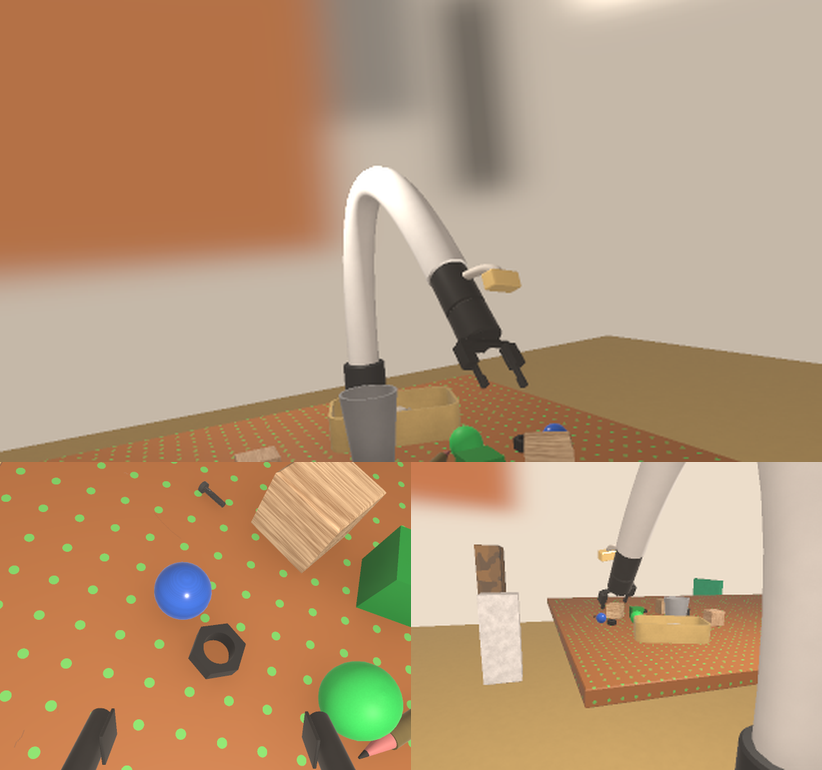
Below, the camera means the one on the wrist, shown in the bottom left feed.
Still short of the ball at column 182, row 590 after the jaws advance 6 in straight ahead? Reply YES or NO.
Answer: NO
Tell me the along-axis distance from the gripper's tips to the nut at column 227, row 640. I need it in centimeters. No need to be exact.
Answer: 8 cm.
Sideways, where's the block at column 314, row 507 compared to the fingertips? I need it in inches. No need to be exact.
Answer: That's 2 in to the right.
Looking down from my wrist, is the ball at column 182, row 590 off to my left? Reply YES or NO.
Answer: YES
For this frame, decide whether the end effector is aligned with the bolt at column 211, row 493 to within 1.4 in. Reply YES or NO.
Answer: NO
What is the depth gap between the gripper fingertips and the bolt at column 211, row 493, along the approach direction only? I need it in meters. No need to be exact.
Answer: Something like 0.15 m.
